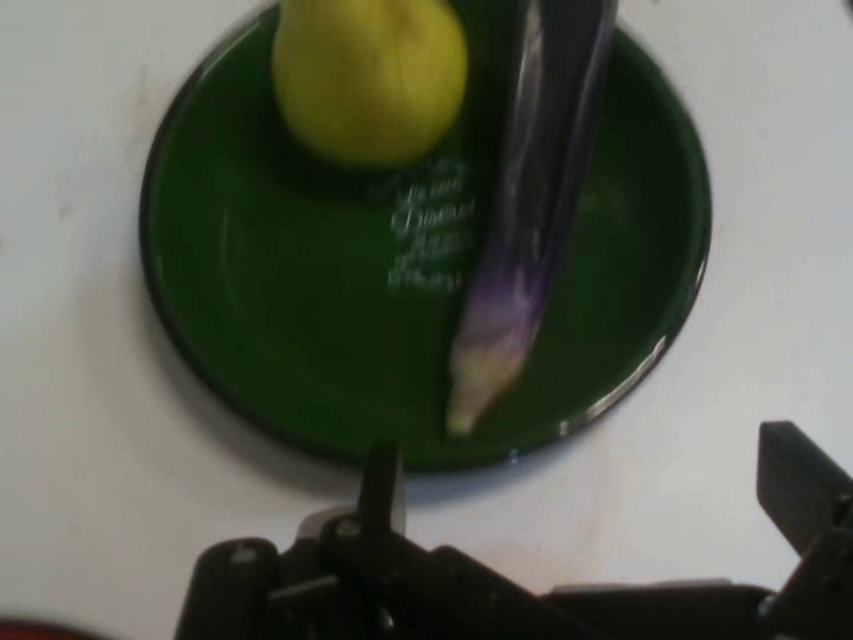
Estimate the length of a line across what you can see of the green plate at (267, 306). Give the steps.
Actual size: about 21.9 cm
Opposite edges: (142, 245), (710, 229)
Apparent size = sqrt((710 - 142)^2 + (245 - 229)^2) = 568 px
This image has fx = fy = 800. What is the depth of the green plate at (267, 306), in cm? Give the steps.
Distance = focal length * actual size / apparent size = 800 * 21.9 / 568 = 30.8 cm
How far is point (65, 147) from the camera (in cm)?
36.4
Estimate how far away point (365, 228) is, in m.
0.346
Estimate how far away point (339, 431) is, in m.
0.290
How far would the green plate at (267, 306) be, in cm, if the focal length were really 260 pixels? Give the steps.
Distance = focal length * actual size / apparent size = 260 * 21.9 / 568 = 10.0 cm
